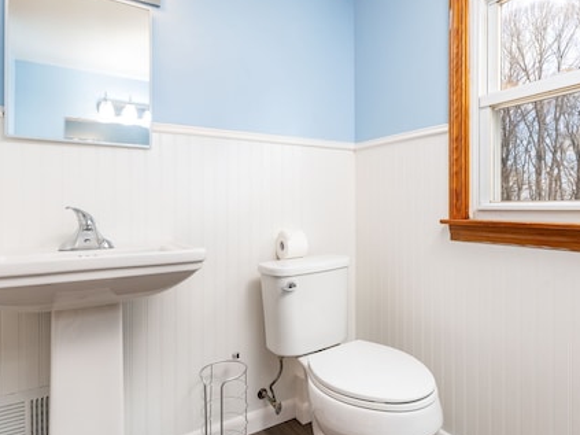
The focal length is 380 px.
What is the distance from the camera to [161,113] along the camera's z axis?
1595mm

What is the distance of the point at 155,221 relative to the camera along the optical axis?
1570 mm

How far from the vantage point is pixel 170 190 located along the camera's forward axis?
1.60 metres

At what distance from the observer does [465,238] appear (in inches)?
55.4

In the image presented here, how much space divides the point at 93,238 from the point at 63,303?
0.32m

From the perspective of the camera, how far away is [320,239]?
6.31ft

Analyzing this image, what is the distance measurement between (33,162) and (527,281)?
5.69 ft

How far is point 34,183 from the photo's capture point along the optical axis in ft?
4.59

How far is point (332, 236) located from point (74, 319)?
3.83 feet

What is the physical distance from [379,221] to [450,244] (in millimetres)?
438

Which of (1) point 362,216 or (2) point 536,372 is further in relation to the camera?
(1) point 362,216

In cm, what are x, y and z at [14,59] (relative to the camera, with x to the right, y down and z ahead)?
(-89, -51, 138)

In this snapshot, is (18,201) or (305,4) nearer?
(18,201)

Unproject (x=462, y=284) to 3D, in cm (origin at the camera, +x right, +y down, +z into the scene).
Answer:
(69, 27, 143)

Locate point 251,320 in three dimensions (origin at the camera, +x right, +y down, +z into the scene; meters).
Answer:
(-0.17, 0.47, 1.75)

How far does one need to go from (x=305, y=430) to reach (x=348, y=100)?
1.67 m

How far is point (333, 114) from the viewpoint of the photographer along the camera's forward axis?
199 cm

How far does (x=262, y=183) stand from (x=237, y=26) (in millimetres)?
697

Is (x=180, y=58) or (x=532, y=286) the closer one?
(x=532, y=286)

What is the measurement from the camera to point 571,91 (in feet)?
3.74

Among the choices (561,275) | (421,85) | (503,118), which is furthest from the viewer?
(421,85)

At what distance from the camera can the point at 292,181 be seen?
1.86 meters

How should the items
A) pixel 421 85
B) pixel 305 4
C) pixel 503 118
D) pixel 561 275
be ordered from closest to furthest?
pixel 561 275 → pixel 503 118 → pixel 421 85 → pixel 305 4
